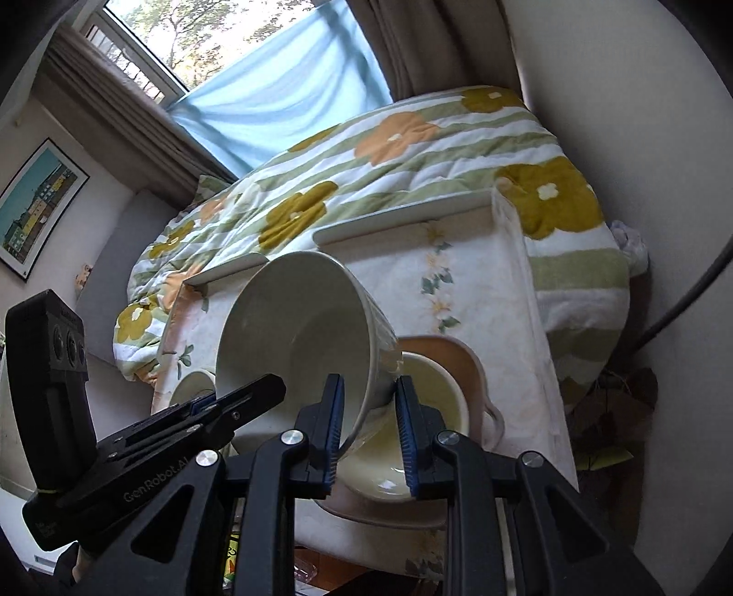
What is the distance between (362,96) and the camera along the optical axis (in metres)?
1.08

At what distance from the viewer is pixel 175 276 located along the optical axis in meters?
1.01

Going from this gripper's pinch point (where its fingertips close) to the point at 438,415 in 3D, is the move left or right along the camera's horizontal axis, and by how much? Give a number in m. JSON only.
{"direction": "right", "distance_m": 0.023}

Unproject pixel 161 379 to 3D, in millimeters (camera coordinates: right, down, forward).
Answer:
(-417, 133, 447)

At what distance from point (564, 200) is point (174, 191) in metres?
1.96

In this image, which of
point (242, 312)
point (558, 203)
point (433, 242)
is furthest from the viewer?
point (558, 203)

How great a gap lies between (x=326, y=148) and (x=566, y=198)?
833 millimetres

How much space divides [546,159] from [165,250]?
5.032ft

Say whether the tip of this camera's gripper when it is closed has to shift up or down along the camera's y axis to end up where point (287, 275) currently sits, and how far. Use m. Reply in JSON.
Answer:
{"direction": "up", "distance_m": 0.058}

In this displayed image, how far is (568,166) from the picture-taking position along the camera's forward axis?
17.79 inches

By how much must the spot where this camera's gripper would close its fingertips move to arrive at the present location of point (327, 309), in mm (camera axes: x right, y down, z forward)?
(-25, -39, 35)

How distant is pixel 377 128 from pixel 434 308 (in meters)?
0.84

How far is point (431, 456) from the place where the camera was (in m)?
0.07

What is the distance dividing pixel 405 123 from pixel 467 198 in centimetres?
70.1

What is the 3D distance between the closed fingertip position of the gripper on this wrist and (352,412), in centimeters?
3.6

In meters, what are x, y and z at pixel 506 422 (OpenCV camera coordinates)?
(0.118, 0.092, 0.205)

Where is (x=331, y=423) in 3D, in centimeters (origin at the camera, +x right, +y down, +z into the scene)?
(-1.1, 3.5, 8.5)

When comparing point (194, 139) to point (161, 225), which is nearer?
point (194, 139)

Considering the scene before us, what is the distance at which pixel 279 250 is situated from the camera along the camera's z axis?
30.05 inches

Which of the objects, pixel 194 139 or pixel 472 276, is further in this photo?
pixel 194 139

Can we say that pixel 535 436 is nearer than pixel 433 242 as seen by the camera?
Yes

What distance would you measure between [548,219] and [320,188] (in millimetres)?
650

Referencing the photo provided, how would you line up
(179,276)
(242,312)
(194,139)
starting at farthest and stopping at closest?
(194,139)
(179,276)
(242,312)

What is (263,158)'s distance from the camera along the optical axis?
1.38 meters

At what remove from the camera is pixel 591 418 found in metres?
0.51

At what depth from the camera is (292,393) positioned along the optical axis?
0.17m

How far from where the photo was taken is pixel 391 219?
0.34m
